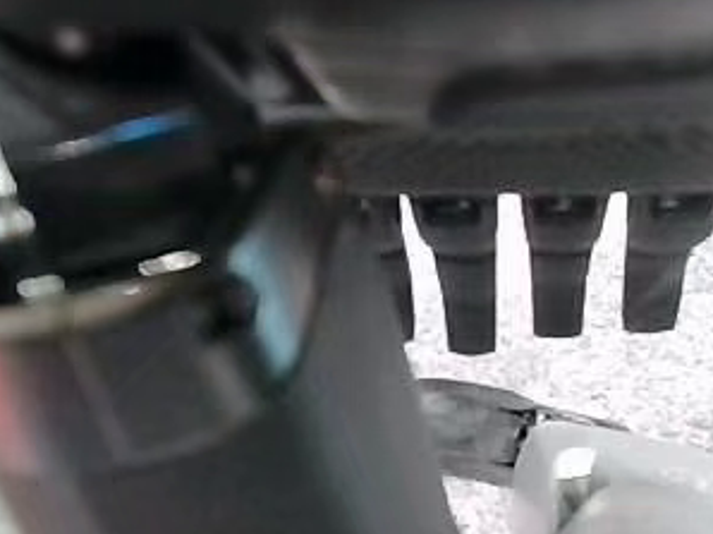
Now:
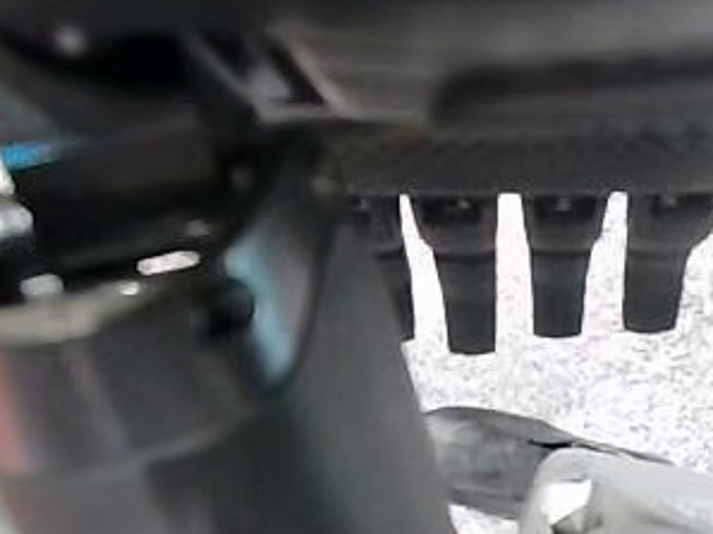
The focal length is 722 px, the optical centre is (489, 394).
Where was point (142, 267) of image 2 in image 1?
on the gripper
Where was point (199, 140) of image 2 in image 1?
on the gripper
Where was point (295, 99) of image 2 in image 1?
on the gripper
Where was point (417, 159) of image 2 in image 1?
on the gripper
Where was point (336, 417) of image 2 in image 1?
on the gripper
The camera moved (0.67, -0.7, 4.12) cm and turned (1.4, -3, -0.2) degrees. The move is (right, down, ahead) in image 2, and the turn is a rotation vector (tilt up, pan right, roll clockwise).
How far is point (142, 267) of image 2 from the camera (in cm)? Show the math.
In image 1: it moves with the camera, so can't triangulate
Depth by eye ~ 5.5 cm
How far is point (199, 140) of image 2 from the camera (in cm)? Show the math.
In image 1: it moves with the camera, so can't triangulate
Depth by eye ~ 5.6 cm
